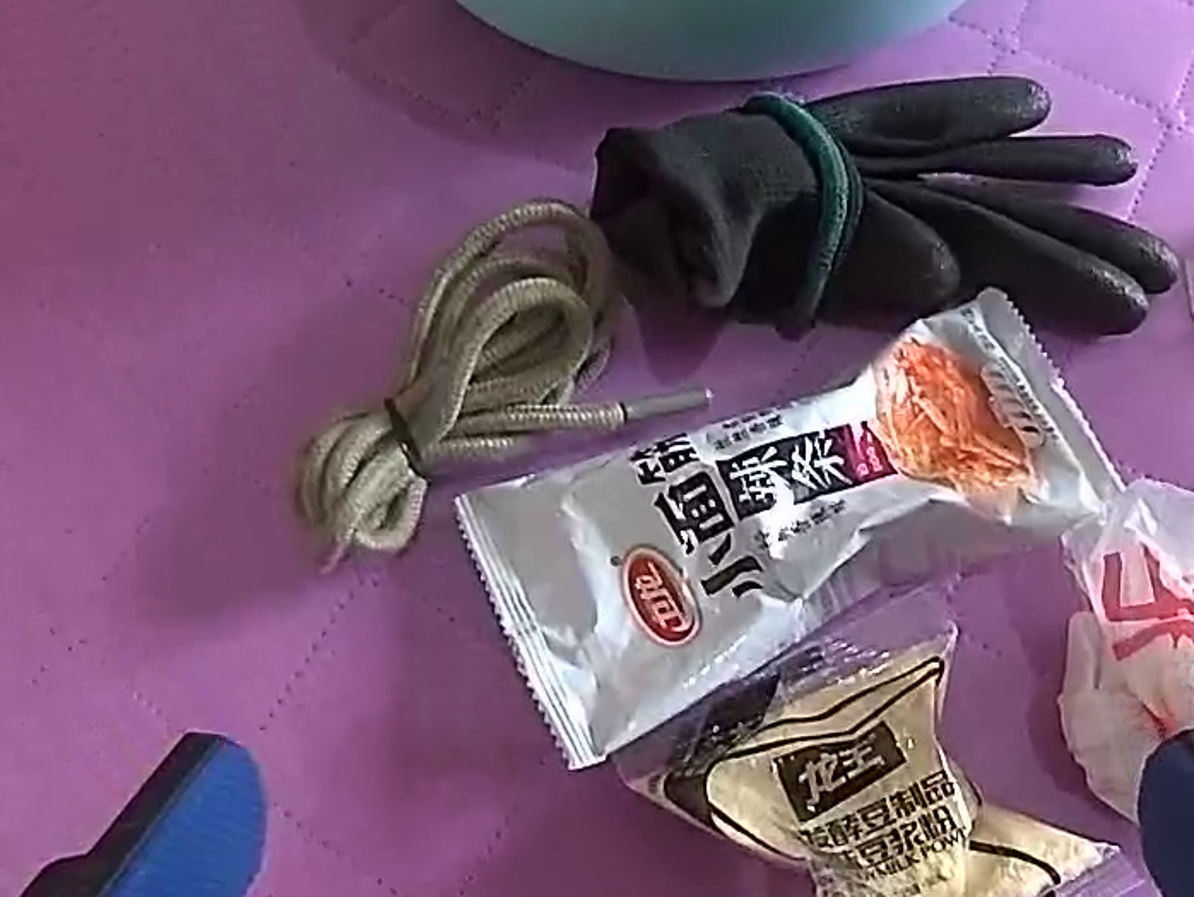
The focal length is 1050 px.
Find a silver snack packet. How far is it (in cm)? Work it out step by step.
Pixel: (649, 572)
Edges: (508, 640), (1056, 374)
Apparent span = sqrt((1056 - 508)^2 + (640 - 374)^2) = 609 px
Actual span: about 14.1 cm
Depth = focal length * actual span / apparent span = 1050 * 14.1 / 609 = 24.3 cm
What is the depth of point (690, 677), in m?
0.211
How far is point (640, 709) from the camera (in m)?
0.208
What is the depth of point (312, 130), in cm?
29.9
